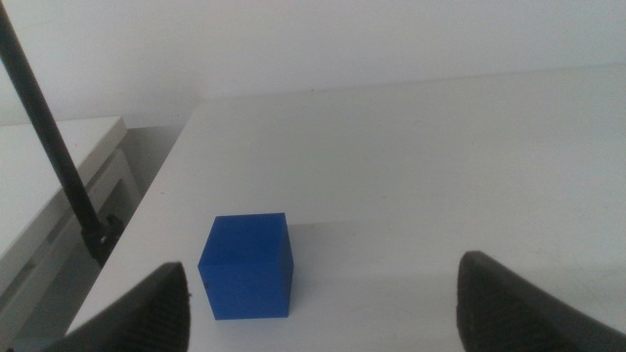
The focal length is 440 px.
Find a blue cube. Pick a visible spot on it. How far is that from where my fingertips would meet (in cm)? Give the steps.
Where the fingertips would meet: at (328, 291), depth ≈ 11.9 cm
Blue cube: at (246, 266), depth ≈ 25.2 cm
Forward = object depth - fingertip depth = 25.2 - 11.9 = 13.3 cm
Right of the fingertips ≈ -4.2 cm
Down from the fingertips ≈ 2.0 cm
Straight-line distance = √(forward² + right² + down²) = √(13.3² + (-4.2)² + 2.0²) = 14.1 cm
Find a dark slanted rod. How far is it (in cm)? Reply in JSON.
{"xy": [49, 138], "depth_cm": 39.6}
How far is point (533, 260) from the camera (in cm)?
30.4
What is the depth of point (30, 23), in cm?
56.5
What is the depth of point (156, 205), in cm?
40.5
